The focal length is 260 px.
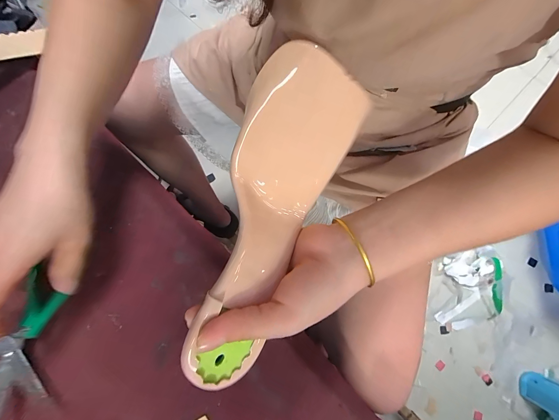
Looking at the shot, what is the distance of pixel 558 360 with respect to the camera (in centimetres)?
86.1

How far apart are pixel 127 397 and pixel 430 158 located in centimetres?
43.6

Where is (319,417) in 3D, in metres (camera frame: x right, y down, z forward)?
(0.039, 0.204, 0.258)

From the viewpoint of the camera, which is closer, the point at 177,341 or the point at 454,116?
the point at 177,341

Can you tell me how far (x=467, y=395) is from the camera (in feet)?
2.857

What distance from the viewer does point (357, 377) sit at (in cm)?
30.5

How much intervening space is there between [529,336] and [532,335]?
0.037ft

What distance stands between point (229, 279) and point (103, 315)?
7.86 inches

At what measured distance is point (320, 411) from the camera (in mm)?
259

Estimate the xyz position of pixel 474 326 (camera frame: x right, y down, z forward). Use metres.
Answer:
(0.684, 0.408, 0.924)

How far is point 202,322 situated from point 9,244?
152mm

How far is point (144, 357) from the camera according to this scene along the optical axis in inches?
10.88

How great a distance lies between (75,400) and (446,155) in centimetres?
50.7

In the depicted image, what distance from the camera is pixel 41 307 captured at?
10.62 inches

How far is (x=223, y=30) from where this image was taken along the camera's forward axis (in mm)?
408

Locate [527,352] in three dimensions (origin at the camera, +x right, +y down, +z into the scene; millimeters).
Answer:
(821, 473, 872)

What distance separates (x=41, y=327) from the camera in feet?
0.880

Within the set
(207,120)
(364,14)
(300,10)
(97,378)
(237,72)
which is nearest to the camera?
(364,14)

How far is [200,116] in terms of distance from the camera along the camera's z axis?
0.447 m

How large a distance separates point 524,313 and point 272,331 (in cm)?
116.2

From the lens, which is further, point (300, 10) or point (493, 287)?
point (493, 287)

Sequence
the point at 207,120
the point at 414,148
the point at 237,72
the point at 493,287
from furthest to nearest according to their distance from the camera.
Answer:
the point at 493,287
the point at 207,120
the point at 237,72
the point at 414,148

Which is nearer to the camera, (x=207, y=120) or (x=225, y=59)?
(x=225, y=59)
